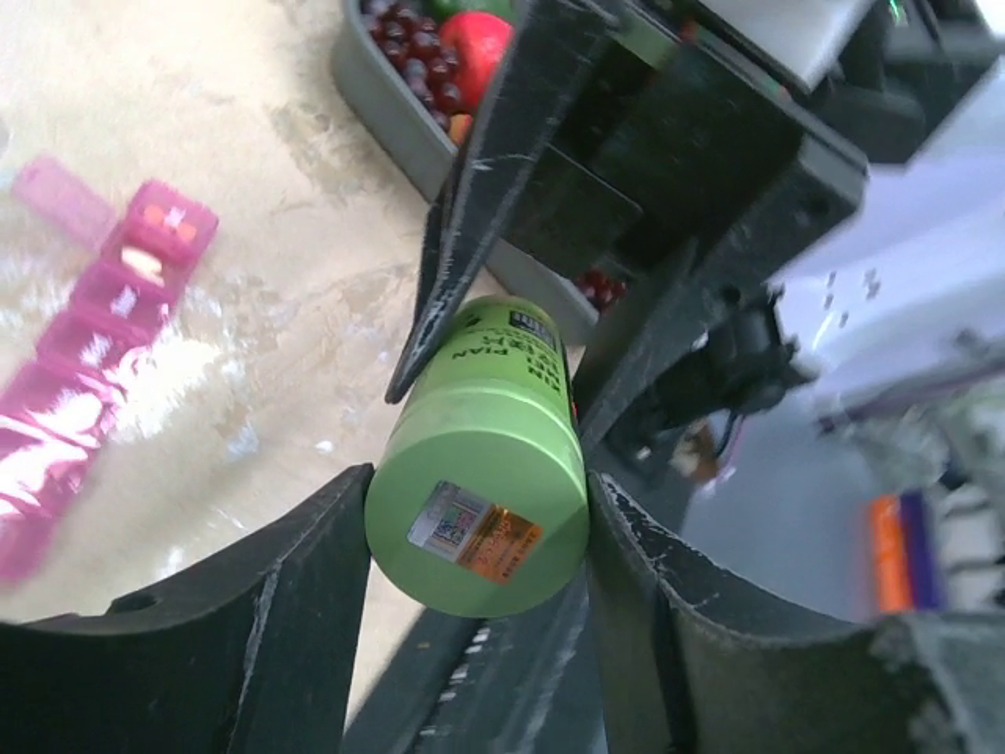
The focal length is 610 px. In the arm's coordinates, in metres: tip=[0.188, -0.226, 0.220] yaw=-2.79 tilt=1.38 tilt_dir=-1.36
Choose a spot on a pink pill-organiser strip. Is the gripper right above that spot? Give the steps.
Pink pill-organiser strip: at (60, 404)
Going straight down, the gripper lands at: (232, 594)
Error right in the image ≈ -0.092 m
Error up in the image ≈ 0.063 m
Image right, in the arm's axes = (cos(yaw), sin(yaw)) = (cos(-2.79), sin(-2.79)) = (-0.939, -0.344)
Image up, in the arm's axes = (-sin(yaw), cos(yaw)) = (0.344, -0.939)
Move = error right × image right + error up × image up = -0.092 × (-0.939, -0.344) + 0.063 × (0.344, -0.939) = (0.108, -0.028) m
Target = tip + move = (0.188, -0.226) + (0.108, -0.028) = (0.296, -0.254) m
Distance to move = √(0.108² + (-0.028)²) = 0.112 m
Lined up (within 0.02 m)? 0.112 ≥ 0.02, so no
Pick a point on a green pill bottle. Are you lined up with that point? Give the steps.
Green pill bottle: at (476, 517)
Going straight down, the gripper lands at: (232, 594)
Error right in the image ≈ -0.009 m, ignoring height (the point only appears right of the landing spot because of the viewpoint)
Error up in the image ≈ -0.014 m, ignoring height (the point only appears above the landing spot because of the viewpoint)
Image right, in the arm's axes = (cos(yaw), sin(yaw)) = (cos(-2.79), sin(-2.79)) = (-0.939, -0.344)
Image up, in the arm's axes = (-sin(yaw), cos(yaw)) = (0.344, -0.939)
Move = error right × image right + error up × image up = -0.009 × (-0.939, -0.344) + (-0.014) × (0.344, -0.939) = (0.004, 0.016) m
Target = tip + move = (0.188, -0.226) + (0.004, 0.016) = (0.192, -0.210) m
Distance to move = √(0.004² + 0.016²) = 0.016 m
Lined up (within 0.02 m)? 0.016 < 0.02, so yes
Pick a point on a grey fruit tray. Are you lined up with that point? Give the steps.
Grey fruit tray: at (371, 87)
Going straight down, the gripper lands at: (232, 594)
Error right in the image ≈ 0.011 m
Error up in the image ≈ 0.334 m
Image right, in the arm's axes = (cos(yaw), sin(yaw)) = (cos(-2.79), sin(-2.79)) = (-0.939, -0.344)
Image up, in the arm's axes = (-sin(yaw), cos(yaw)) = (0.344, -0.939)
Move = error right × image right + error up × image up = 0.011 × (-0.939, -0.344) + 0.334 × (0.344, -0.939) = (0.105, -0.317) m
Target = tip + move = (0.188, -0.226) + (0.105, -0.317) = (0.293, -0.543) m
Distance to move = √(0.105² + (-0.317)²) = 0.334 m
Lined up (within 0.02 m)? 0.334 ≥ 0.02, so no
